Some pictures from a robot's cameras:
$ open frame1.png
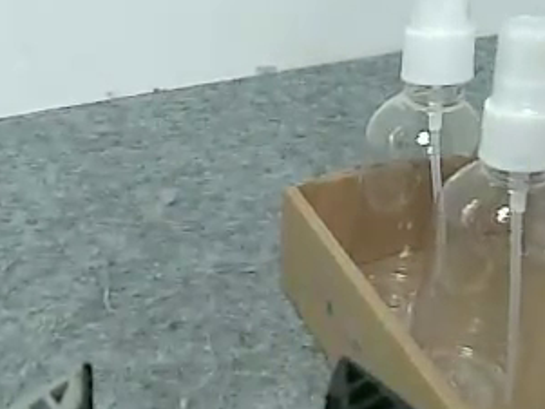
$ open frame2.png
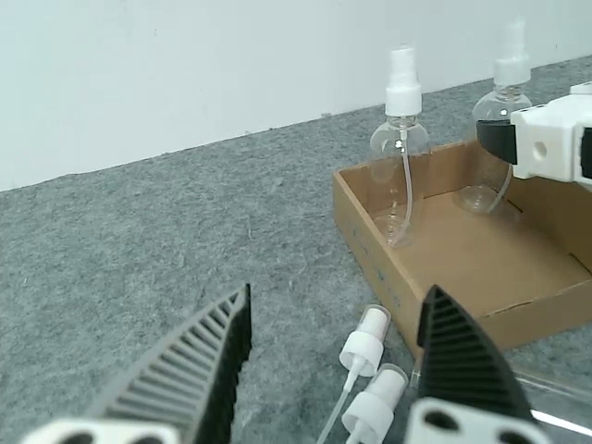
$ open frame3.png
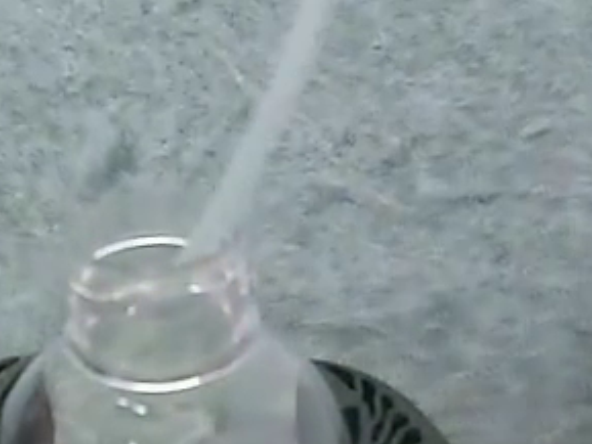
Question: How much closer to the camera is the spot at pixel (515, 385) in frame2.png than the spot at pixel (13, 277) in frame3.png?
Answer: 7.2in.

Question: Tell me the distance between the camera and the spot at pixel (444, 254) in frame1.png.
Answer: 10.3in.

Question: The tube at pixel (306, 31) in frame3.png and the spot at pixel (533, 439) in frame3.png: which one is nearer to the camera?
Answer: The spot at pixel (533, 439) in frame3.png.

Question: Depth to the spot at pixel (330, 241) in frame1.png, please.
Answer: 10.6in.

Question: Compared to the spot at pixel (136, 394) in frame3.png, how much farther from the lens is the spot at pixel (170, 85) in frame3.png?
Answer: 7.6in.

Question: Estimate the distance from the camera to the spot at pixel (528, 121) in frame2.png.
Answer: 8.5in.

